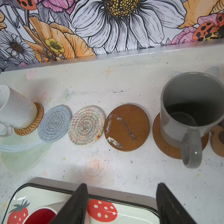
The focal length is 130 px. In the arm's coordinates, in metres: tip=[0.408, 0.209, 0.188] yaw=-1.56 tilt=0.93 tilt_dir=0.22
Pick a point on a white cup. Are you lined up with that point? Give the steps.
White cup: pixel (8, 108)
Spot straight below the gripper: (144, 184)
Offset right in the image ≈ -0.307 m
Offset up in the image ≈ 0.158 m
Image right, in the arm's axes = (cos(yaw), sin(yaw)) = (cos(-1.56), sin(-1.56)) = (0.011, -1.000)
Image up, in the arm's axes = (-sin(yaw), cos(yaw)) = (1.000, 0.011)
Move = offset right * image right + offset up * image up = -0.307 * (0.011, -1.000) + 0.158 * (1.000, 0.011) = (0.155, 0.309) m
Goal = tip + move = (0.408, 0.209) + (0.155, 0.309) = (0.563, 0.518) m
Distance to move = sqrt(0.155^2 + 0.309^2) = 0.346 m
Lined up (within 0.02 m)? 0.346 >= 0.02, so no
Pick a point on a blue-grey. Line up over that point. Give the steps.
Blue-grey: pixel (54, 124)
Spot straight below the gripper: (144, 184)
Offset right in the image ≈ -0.242 m
Offset up in the image ≈ 0.145 m
Image right, in the arm's axes = (cos(yaw), sin(yaw)) = (cos(-1.56), sin(-1.56)) = (0.011, -1.000)
Image up, in the arm's axes = (-sin(yaw), cos(yaw)) = (1.000, 0.011)
Move = offset right * image right + offset up * image up = -0.242 * (0.011, -1.000) + 0.145 * (1.000, 0.011) = (0.142, 0.244) m
Goal = tip + move = (0.408, 0.209) + (0.142, 0.244) = (0.550, 0.453) m
Distance to move = sqrt(0.142^2 + 0.244^2) = 0.282 m
Lined up already (within 0.02 m)? 0.282 >= 0.02, so no
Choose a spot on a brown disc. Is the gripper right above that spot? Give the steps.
Brown disc: pixel (164, 145)
Spot straight below the gripper: (144, 184)
Offset right in the image ≈ 0.049 m
Offset up in the image ≈ 0.066 m
Image right, in the arm's axes = (cos(yaw), sin(yaw)) = (cos(-1.56), sin(-1.56)) = (0.011, -1.000)
Image up, in the arm's axes = (-sin(yaw), cos(yaw)) = (1.000, 0.011)
Move = offset right * image right + offset up * image up = 0.049 * (0.011, -1.000) + 0.066 * (1.000, 0.011) = (0.067, -0.048) m
Goal = tip + move = (0.408, 0.209) + (0.067, -0.048) = (0.475, 0.161) m
Distance to move = sqrt(0.067^2 + (-0.048)^2) = 0.082 m
Lined up (within 0.02 m)? 0.082 >= 0.02, so no
